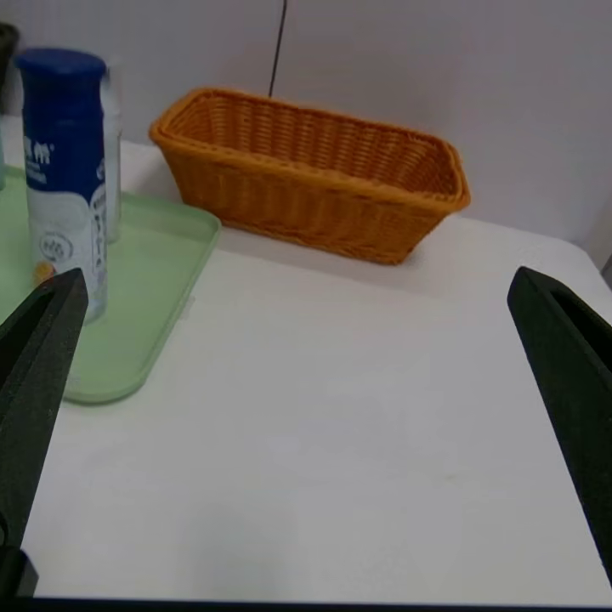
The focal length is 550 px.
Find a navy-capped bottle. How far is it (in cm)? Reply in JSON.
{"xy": [60, 70], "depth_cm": 28.8}
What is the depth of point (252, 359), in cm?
39.6
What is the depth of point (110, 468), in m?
0.30
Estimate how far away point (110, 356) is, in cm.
37.2
